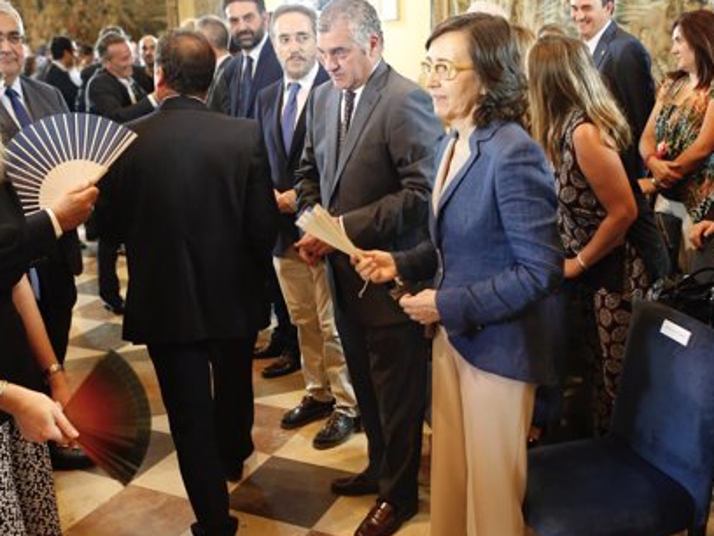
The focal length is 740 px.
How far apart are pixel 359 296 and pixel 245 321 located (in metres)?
0.40

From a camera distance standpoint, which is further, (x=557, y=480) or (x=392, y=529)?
(x=392, y=529)

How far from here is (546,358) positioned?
74.6 inches

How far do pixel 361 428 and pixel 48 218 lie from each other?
1.96 metres

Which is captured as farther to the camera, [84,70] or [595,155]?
[84,70]

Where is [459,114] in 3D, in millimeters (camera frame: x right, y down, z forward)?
(258, -385, 1872)

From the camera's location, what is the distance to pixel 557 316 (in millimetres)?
2519

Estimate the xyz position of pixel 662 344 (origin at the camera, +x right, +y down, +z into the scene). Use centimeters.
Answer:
(84, 21, 201)

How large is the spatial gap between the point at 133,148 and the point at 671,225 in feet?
8.61

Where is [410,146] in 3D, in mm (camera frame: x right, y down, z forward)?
(179, -405, 2487)

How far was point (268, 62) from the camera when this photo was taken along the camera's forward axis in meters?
4.44

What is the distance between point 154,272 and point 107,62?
443 centimetres

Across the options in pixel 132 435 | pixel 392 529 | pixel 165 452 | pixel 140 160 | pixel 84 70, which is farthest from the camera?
pixel 84 70

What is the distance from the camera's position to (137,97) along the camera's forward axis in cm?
789

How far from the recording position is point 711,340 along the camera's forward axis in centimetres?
185

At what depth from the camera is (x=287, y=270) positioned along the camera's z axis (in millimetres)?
3685

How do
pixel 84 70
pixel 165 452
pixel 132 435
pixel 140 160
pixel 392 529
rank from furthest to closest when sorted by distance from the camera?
pixel 84 70 → pixel 165 452 → pixel 392 529 → pixel 140 160 → pixel 132 435

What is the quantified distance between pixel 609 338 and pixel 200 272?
4.78 ft

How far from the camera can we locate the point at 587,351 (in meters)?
2.82

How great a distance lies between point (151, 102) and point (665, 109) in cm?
322

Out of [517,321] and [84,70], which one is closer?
[517,321]

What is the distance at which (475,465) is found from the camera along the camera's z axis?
1.96m

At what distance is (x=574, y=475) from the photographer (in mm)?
2021
